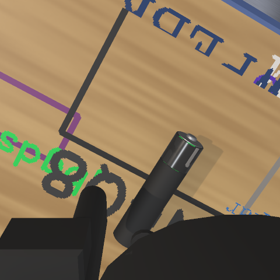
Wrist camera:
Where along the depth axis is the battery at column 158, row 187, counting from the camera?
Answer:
Roughly 5.6 in from the viewpoint.
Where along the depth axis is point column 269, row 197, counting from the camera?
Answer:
Roughly 6.1 in from the viewpoint.
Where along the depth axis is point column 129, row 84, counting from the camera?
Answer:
Roughly 5.6 in from the viewpoint.
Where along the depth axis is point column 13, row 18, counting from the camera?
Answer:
Roughly 5.4 in from the viewpoint.
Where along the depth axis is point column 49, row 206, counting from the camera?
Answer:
Roughly 6.2 in from the viewpoint.
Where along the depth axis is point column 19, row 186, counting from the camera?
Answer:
Roughly 6.1 in from the viewpoint.
